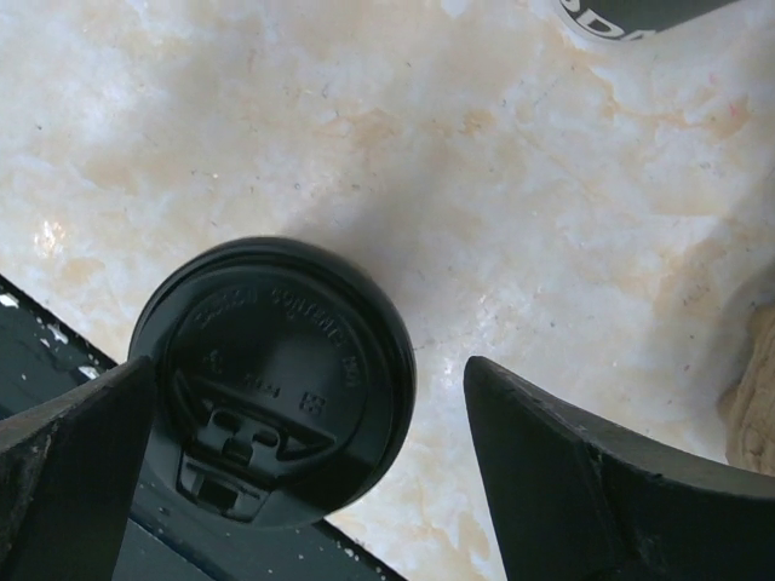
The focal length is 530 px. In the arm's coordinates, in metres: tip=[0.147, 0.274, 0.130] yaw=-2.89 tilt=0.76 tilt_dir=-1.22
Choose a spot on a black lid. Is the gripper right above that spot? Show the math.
Black lid: at (271, 333)
Where the gripper would land: (309, 366)
Error right in the picture: about -0.011 m
Error up in the picture: about 0.009 m
Picture right, in the arm's axes = (cos(yaw), sin(yaw)) = (cos(-2.89), sin(-2.89)) = (-0.969, -0.249)
Picture up, in the arm's axes = (-sin(yaw), cos(yaw)) = (0.249, -0.969)
Move = error right * picture right + error up * picture up = -0.011 * (-0.969, -0.249) + 0.009 * (0.249, -0.969) = (0.013, -0.006) m
New position = tip + move = (0.147, 0.274) + (0.013, -0.006) = (0.160, 0.268) m
Distance to move = sqrt(0.013^2 + (-0.006)^2) = 0.014 m
Lined up (within 0.02 m)? 0.014 < 0.02, so yes
